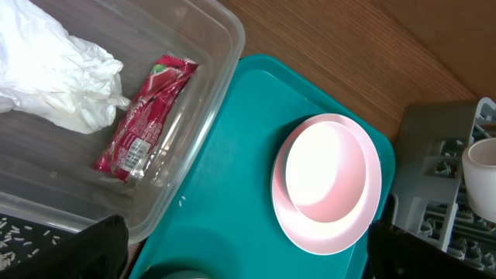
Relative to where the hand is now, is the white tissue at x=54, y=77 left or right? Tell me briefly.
Pretty sure it's left.
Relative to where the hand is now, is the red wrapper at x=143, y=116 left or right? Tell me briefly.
Pretty sure it's left.
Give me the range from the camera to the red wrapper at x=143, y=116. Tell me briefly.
24.4 cm or so.
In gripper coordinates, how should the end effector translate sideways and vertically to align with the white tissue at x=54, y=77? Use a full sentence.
It's 15.8 cm left and 2.9 cm up in the gripper's frame.
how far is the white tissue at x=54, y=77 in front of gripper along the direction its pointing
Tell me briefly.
About 13.4 cm.
